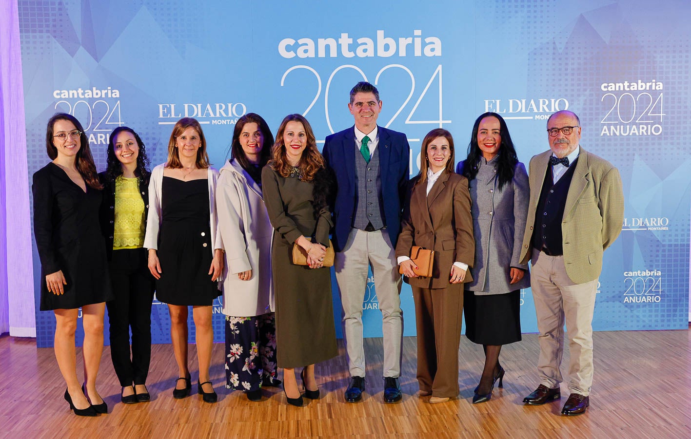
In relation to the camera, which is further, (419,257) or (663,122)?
(663,122)

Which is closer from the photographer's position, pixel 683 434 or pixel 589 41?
pixel 683 434

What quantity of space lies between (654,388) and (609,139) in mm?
2278

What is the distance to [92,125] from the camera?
4.66 meters

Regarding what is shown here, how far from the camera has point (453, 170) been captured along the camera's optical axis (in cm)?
329

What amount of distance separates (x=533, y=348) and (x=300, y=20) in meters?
3.46

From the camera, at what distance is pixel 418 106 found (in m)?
4.77

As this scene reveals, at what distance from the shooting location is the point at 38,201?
3051 millimetres

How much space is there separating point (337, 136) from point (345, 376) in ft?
5.68

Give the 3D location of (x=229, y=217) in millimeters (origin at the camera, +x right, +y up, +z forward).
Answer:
(-710, 15, 3268)

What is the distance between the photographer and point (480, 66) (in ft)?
15.6

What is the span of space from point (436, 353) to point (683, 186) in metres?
3.14

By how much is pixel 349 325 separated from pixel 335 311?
5.17 feet

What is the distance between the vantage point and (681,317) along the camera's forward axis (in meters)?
4.94

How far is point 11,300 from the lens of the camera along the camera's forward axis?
4.96 meters

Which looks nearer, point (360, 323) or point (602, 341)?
point (360, 323)

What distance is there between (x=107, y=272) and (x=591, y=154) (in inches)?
118

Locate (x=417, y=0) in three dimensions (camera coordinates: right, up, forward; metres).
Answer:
(0.63, 1.92, 4.66)

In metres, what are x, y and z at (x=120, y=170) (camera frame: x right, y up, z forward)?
(-1.43, 0.31, 3.37)

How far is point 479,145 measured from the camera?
130 inches

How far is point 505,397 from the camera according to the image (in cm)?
342
